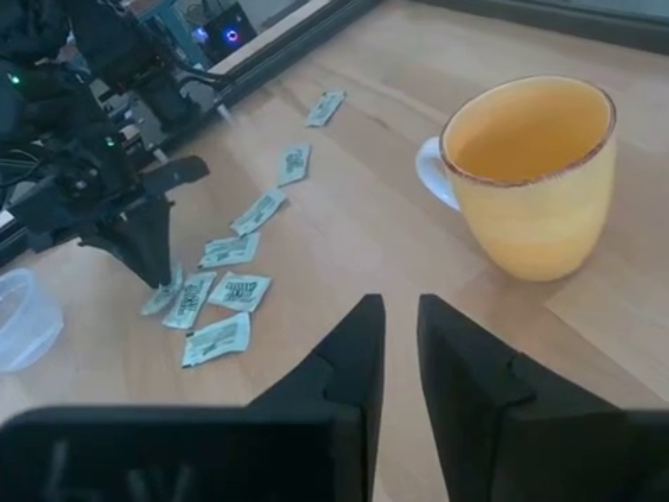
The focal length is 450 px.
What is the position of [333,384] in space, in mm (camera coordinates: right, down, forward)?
(0, 19, 65)

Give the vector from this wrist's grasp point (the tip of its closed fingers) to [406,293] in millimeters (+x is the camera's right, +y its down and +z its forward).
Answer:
(35, 12, 214)

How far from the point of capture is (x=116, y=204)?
0.387 metres

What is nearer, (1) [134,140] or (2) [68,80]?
(2) [68,80]

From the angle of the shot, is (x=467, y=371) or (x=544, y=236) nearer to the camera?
(x=467, y=371)

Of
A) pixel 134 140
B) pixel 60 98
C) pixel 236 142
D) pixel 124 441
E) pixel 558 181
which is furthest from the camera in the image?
pixel 134 140

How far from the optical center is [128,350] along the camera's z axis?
1.346 ft

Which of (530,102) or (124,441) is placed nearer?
(124,441)

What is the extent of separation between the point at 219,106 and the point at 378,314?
62.1 cm

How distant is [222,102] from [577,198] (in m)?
0.547

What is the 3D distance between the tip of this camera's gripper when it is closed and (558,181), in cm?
13.8

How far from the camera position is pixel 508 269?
0.285 m

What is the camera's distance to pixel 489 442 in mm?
62

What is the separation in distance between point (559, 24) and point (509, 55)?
5.7 cm

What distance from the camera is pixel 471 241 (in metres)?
0.326

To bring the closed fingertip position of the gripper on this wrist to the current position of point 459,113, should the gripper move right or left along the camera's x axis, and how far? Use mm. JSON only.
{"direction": "right", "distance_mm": 55}

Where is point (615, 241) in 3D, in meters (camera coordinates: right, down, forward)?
(0.179, -0.006, 0.278)

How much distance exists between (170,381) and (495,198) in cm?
28.4

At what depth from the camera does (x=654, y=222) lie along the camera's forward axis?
274mm

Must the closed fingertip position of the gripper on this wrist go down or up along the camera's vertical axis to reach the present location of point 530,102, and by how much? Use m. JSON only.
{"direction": "up", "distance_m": 0.104}

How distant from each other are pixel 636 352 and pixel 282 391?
24.1 centimetres

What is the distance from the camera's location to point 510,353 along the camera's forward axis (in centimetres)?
7.4

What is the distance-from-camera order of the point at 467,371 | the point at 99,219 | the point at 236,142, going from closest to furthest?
the point at 467,371
the point at 99,219
the point at 236,142

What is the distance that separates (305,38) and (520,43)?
327mm

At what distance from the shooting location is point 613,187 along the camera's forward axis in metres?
0.304

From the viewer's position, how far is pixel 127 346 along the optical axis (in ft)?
1.359

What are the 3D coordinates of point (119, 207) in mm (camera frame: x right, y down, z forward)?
(-179, -37, 389)
